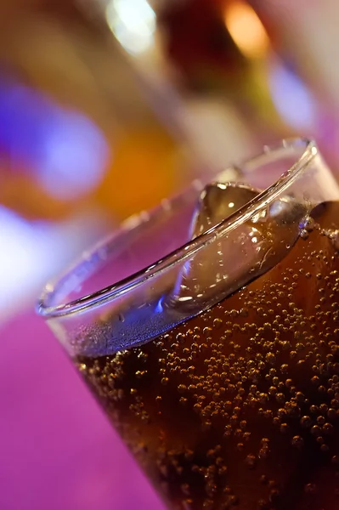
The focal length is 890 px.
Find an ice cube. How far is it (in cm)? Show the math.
Position in the image: (234, 244)
Opposite edges: (172, 305), (292, 198)
Size in the image = √((292 - 172)² + (305 - 198)²) = 161 px
Physical size ≈ 3.5 cm
Distance = focal length · physical size / size in the image = 890 · 3.5 / 161 = 19.3 cm
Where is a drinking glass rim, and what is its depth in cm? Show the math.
Position in the image: (186, 247)
Opposite edges: (46, 319), (316, 153)
Size in the image = √((316 - 46)² + (319 - 153)²) = 317 px
Physical size ≈ 6.9 cm
Distance = focal length · physical size / size in the image = 890 · 6.9 / 317 = 19.4 cm
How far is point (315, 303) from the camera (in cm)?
19.1
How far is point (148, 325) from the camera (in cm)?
19.7
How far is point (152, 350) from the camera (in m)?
0.196
